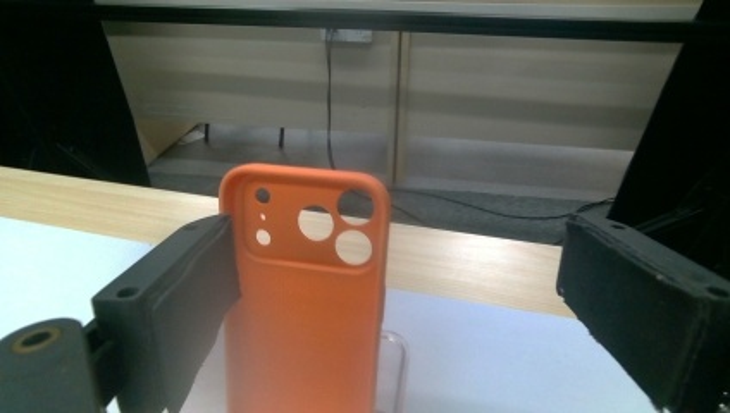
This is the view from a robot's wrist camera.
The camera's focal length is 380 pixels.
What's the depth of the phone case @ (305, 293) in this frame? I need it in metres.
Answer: Somewhere near 0.173m.
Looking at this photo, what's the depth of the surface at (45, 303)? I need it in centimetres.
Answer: Somewhere near 28.2cm.
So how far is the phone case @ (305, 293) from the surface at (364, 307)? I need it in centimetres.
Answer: It's about 2.8cm.
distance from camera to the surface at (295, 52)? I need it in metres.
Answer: Around 1.290m.
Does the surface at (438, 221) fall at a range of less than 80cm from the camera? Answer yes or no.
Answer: no
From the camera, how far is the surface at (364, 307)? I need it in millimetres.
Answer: Close to 171mm.
